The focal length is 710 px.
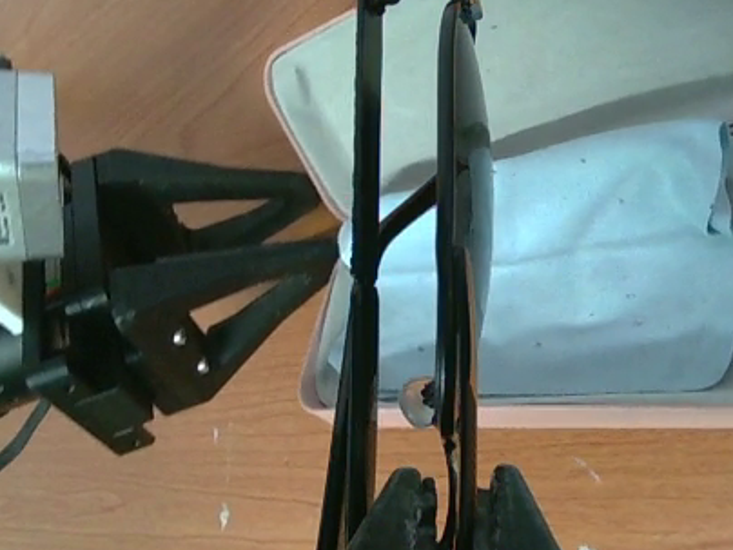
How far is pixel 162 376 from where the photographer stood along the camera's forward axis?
0.821ft

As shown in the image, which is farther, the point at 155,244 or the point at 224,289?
the point at 155,244

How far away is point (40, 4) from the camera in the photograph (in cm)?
50.0

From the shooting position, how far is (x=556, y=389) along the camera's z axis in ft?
0.611

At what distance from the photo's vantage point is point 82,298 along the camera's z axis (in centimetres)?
23.3

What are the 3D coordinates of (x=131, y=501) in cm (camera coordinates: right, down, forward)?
(-12.9, 12.5, 41.1)

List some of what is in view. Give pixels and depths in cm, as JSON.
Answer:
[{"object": "pale blue cloth", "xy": [592, 276], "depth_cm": 18.5}, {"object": "open pink case", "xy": [592, 412], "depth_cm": 17.0}]

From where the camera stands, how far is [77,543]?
0.461m

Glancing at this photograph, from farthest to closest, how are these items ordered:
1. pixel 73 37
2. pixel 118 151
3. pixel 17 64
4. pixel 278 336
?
pixel 17 64
pixel 73 37
pixel 278 336
pixel 118 151

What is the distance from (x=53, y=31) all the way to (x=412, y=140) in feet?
1.121

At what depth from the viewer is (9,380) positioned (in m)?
0.253

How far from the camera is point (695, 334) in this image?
0.161m

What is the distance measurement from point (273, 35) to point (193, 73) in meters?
0.065

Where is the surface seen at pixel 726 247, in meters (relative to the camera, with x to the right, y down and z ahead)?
(0.084, -0.006, 0.158)

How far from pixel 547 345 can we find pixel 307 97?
0.139 meters

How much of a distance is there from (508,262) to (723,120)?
0.233 ft

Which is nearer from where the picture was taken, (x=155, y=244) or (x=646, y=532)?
(x=646, y=532)

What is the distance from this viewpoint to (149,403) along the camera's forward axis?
0.257 m
